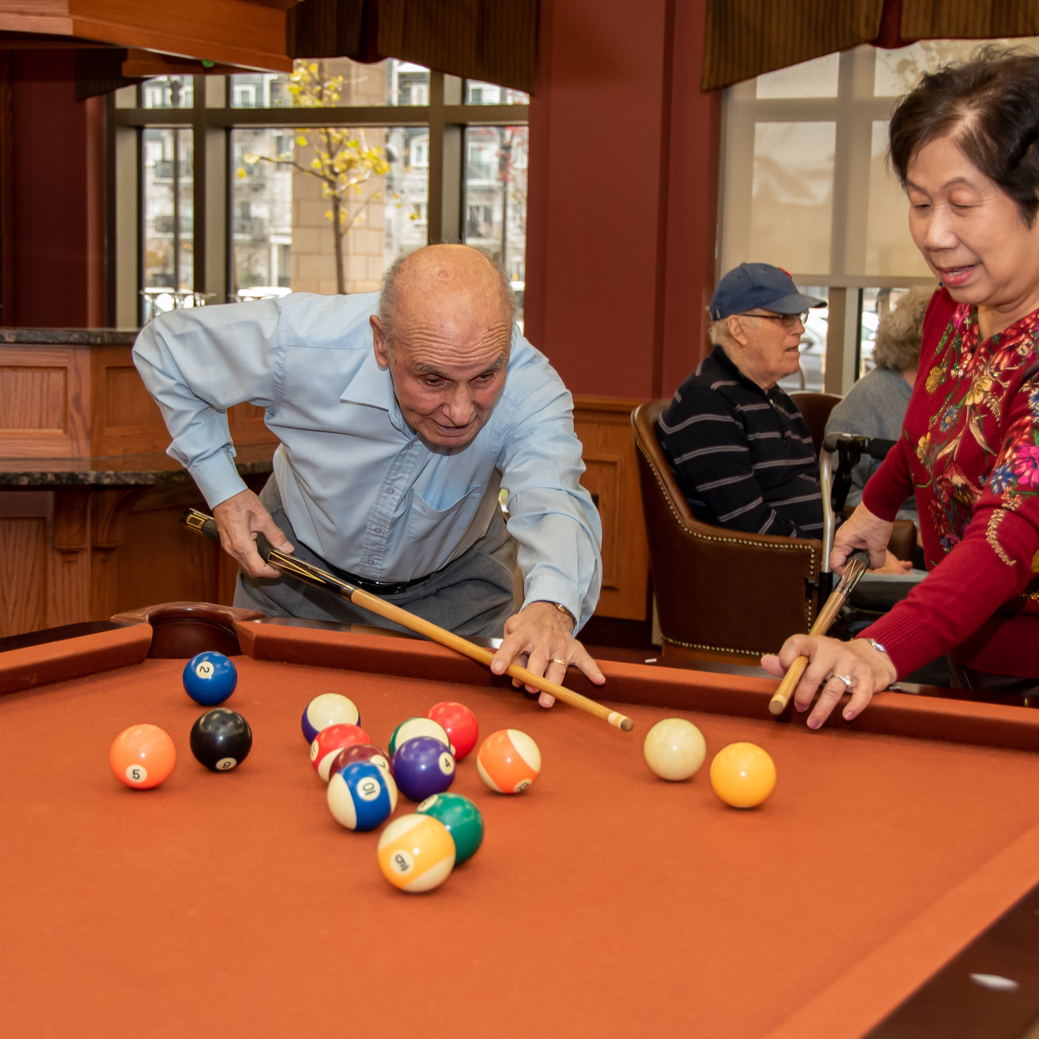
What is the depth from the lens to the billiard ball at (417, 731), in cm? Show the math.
Opposite edges: (389, 746), (451, 744)
Actual size across the line of sight: about 6.4 cm
Apparent size = sqrt((451 - 389)^2 + (746 - 744)^2) = 62 px
Focal length: about 1320 px
Depth = focal length * actual size / apparent size = 1320 * 6.4 / 62 = 136.3 cm
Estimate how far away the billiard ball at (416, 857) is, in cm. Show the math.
Opposite edges: (416, 813), (416, 892)
Actual size across the line of sight: about 6.1 cm
Apparent size = 892 - 813 = 79 px
Depth = focal length * actual size / apparent size = 1320 * 6.1 / 79 = 101.9 cm
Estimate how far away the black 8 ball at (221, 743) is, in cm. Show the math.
Opposite edges: (221, 707), (221, 771)
Actual size across the line of sight: about 6.4 cm
Apparent size = 771 - 707 = 64 px
Depth = focal length * actual size / apparent size = 1320 * 6.4 / 64 = 132.0 cm
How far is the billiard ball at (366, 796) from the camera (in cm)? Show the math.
Opposite edges: (326, 794), (398, 794)
Actual size across the line of sight: about 6.3 cm
Apparent size = 398 - 326 = 72 px
Depth = focal length * actual size / apparent size = 1320 * 6.3 / 72 = 115.5 cm
